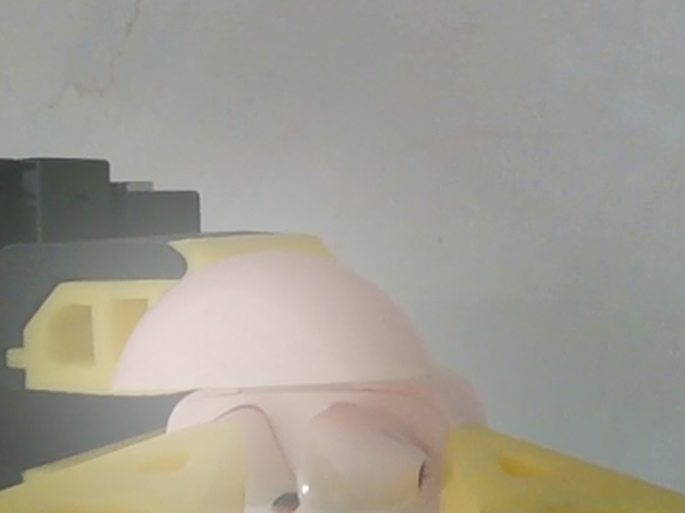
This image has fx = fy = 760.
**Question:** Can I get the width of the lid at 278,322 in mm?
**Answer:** 18 mm

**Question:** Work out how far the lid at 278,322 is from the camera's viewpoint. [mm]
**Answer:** 96 mm

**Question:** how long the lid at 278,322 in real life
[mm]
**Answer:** 37 mm

